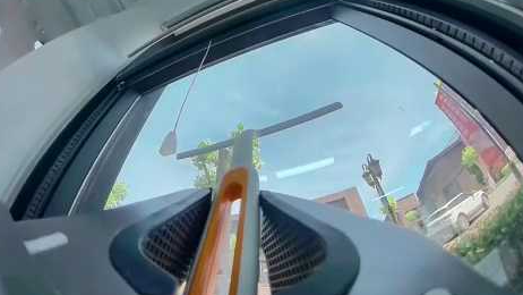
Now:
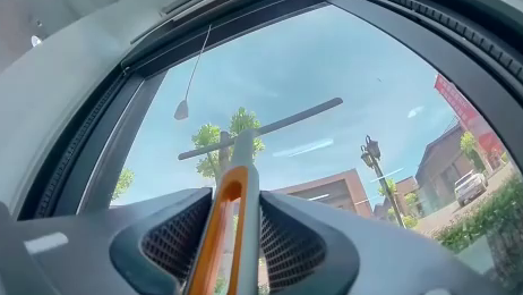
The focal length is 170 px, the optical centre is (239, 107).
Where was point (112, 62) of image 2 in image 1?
[107, 76]
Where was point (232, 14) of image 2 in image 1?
[233, 30]
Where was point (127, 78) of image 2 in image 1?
[121, 93]
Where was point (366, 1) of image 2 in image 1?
[373, 17]
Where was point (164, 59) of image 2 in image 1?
[162, 75]
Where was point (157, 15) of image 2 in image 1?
[158, 29]
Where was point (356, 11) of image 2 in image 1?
[362, 28]
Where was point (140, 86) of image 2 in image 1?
[136, 101]
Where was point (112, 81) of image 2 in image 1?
[107, 95]
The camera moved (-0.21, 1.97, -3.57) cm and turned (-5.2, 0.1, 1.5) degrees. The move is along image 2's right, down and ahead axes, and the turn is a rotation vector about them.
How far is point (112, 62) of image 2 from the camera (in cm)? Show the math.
In image 1: (107, 76)
Lens distortion: too large to triangulate
Depth by eye ≈ 61.2 cm
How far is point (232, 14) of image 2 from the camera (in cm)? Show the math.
In image 1: (233, 30)
Lens distortion: too large to triangulate
Depth by eye ≈ 49.7 cm
